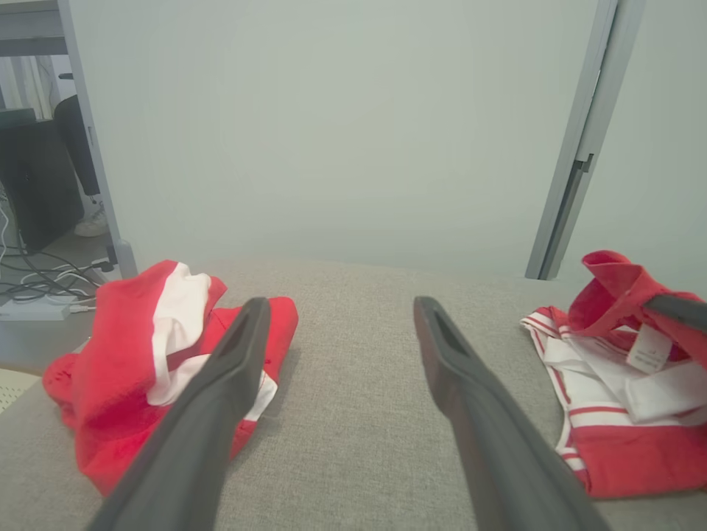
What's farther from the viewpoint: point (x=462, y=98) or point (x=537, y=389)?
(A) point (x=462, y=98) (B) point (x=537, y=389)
(A)
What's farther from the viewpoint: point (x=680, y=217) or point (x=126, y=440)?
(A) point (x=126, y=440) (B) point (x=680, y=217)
(B)
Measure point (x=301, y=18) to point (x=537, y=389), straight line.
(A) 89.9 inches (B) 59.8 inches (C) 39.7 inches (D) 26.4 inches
(D)
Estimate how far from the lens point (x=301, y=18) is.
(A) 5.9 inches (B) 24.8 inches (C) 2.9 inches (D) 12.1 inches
(B)
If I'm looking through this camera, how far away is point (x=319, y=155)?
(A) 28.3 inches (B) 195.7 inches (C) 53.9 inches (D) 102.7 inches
(A)
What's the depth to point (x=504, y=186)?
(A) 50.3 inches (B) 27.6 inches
(B)
